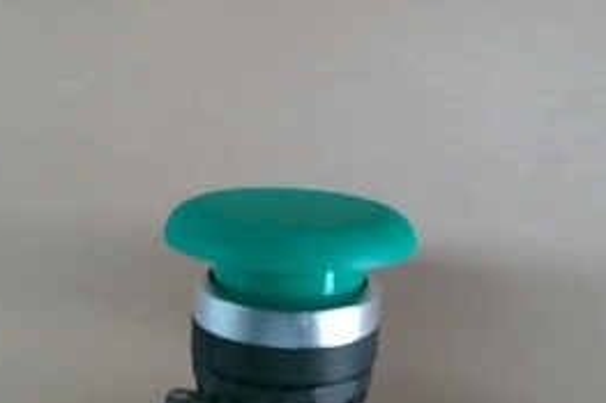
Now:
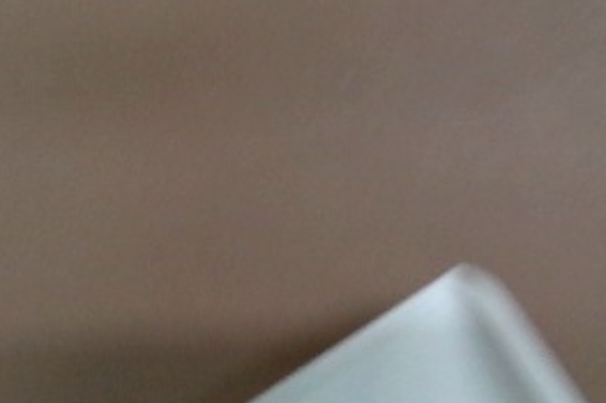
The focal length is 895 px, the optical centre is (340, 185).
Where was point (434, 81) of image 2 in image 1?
out of view
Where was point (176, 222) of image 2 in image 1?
out of view
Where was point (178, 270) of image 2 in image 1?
out of view
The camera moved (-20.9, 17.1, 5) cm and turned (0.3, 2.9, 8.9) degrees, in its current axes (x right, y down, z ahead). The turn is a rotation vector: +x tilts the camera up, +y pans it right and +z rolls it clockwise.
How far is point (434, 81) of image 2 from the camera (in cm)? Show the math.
Same point in image 1: out of view, so can't triangulate
Depth by eye ≈ 31.9 cm
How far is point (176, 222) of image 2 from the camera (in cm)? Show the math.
Same point in image 1: out of view, so can't triangulate
Depth by eye ≈ 32.9 cm
